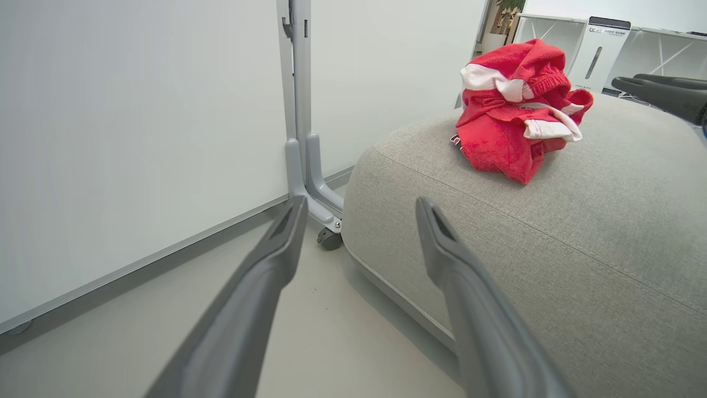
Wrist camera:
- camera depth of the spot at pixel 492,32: 423.5 centimetres
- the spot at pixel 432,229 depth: 8.8 centimetres
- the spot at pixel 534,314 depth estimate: 30.4 centimetres
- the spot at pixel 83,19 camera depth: 33.8 centimetres
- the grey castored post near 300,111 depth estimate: 67.6 centimetres
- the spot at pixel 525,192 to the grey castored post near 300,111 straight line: 52.5 centimetres
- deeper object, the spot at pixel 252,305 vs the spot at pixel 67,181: The spot at pixel 67,181
